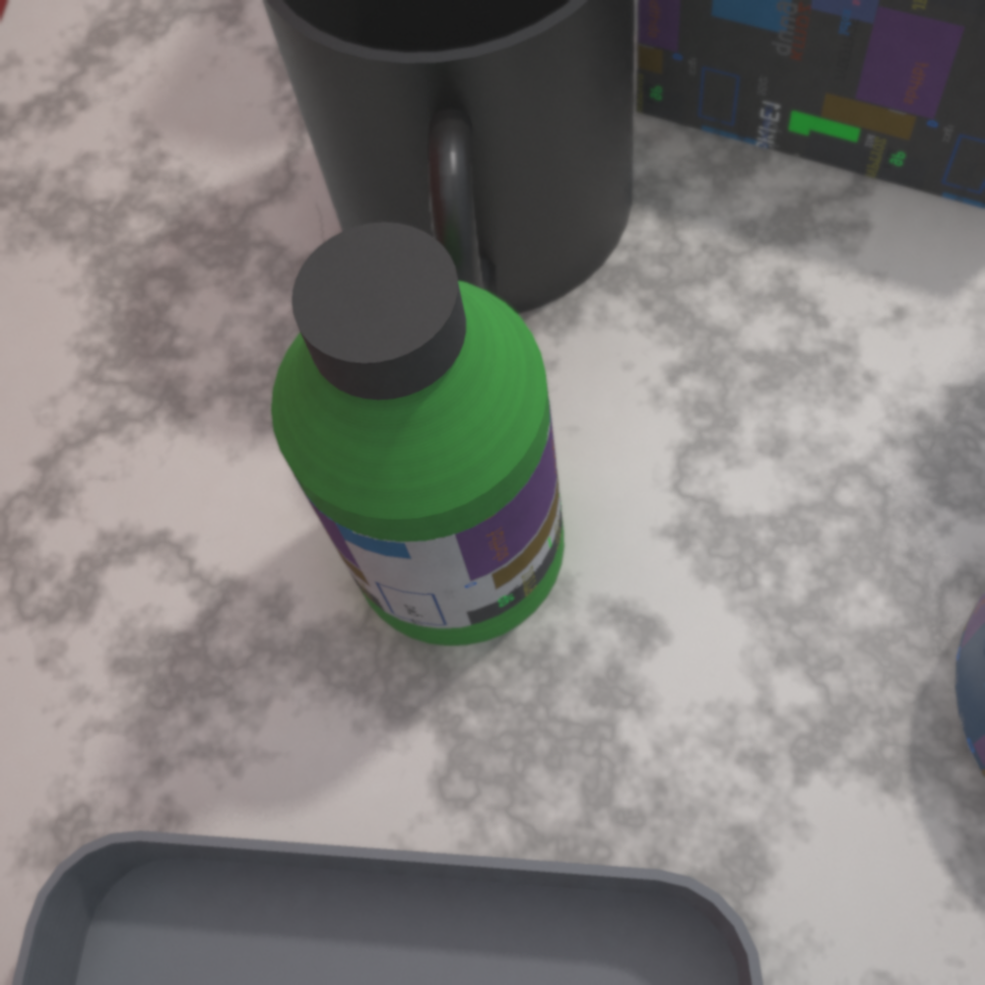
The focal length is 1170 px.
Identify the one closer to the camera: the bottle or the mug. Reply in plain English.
The bottle.
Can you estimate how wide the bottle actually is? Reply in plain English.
I'd estimate 2.2 inches.
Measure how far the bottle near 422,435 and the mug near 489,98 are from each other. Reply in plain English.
3.6 inches
